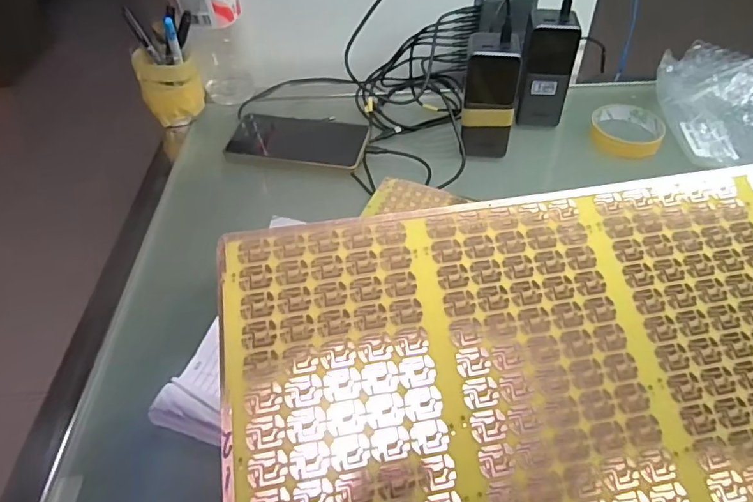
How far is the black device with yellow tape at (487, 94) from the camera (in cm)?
55.7
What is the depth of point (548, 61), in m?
0.568
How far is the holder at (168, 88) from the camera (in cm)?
61.8
